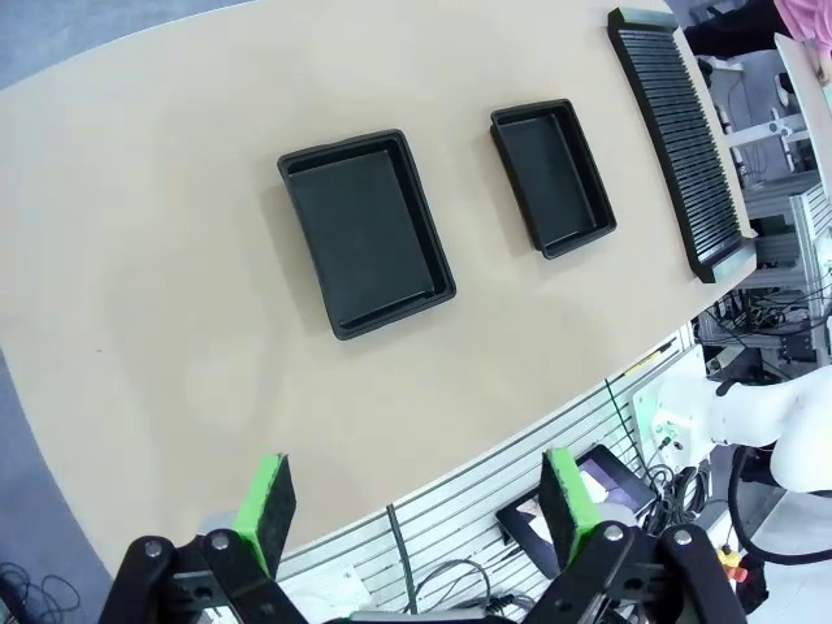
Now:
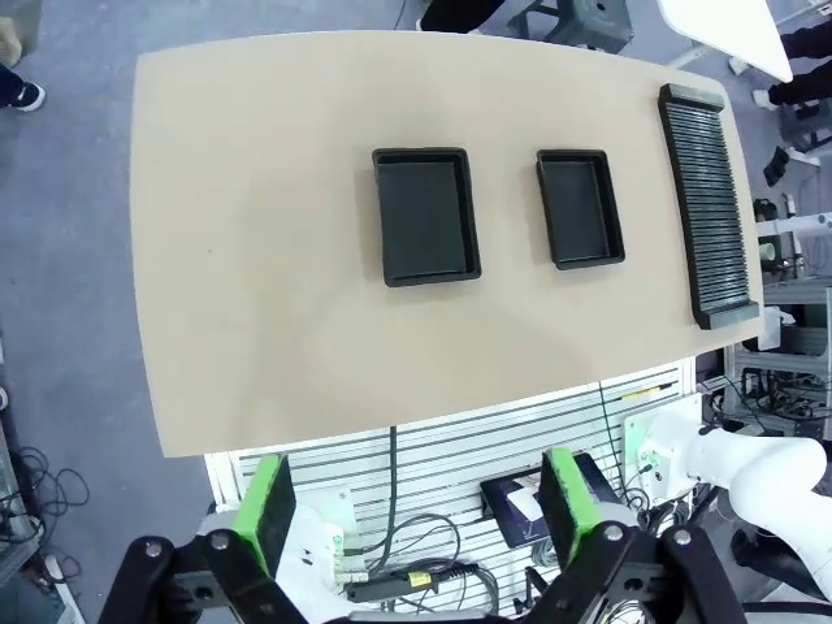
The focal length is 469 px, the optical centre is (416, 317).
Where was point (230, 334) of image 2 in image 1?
[156, 451]
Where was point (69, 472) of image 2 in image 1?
[52, 578]
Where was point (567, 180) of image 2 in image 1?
[531, 142]
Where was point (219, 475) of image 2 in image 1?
hidden
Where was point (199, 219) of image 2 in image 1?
[74, 310]
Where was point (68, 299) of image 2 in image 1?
out of view
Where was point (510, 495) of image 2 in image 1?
[533, 520]
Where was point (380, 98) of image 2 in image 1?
[273, 85]
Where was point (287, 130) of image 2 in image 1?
[159, 158]
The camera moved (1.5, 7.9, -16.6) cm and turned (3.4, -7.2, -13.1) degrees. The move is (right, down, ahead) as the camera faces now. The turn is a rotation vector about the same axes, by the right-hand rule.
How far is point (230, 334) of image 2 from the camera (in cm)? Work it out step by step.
In image 1: (156, 451)
Lens distortion: too large to triangulate
Depth ≈ 59.7 cm
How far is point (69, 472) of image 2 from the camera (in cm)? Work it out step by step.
In image 1: (52, 578)
Lens distortion: too large to triangulate
Depth ≈ 127.6 cm
